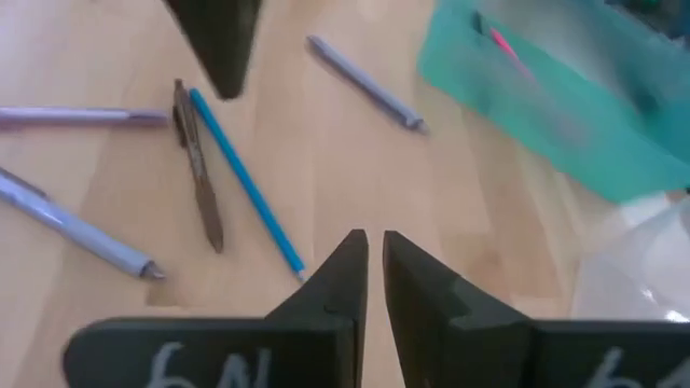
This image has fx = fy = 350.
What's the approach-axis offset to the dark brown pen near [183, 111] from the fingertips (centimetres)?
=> approximately 16.5 cm
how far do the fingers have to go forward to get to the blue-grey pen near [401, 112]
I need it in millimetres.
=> approximately 212 mm
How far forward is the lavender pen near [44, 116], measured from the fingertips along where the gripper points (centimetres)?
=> approximately 13.3 cm
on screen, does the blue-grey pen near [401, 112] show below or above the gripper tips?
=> above
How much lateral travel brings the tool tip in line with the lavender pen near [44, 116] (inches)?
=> left: 8.1 in
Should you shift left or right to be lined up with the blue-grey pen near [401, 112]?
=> right
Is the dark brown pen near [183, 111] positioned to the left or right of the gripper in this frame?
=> left
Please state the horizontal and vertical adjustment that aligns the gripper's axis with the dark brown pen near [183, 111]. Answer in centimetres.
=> left: 12.9 cm / up: 2.2 cm
